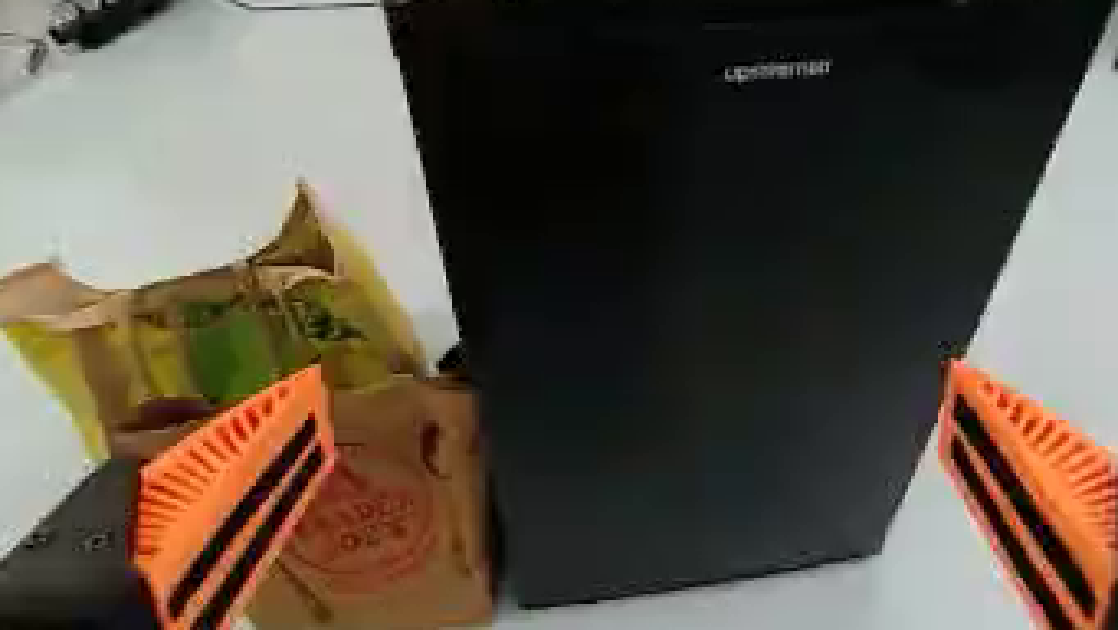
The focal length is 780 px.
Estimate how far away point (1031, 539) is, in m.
0.141
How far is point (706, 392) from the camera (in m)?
0.700
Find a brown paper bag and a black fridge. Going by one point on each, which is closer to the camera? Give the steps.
Brown paper bag: pixel (385, 523), depth ≈ 86.2 cm
Black fridge: pixel (745, 221), depth ≈ 57.0 cm
Compare the depths: 57.0 < 86.2
Answer: black fridge
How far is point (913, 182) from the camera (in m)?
0.571
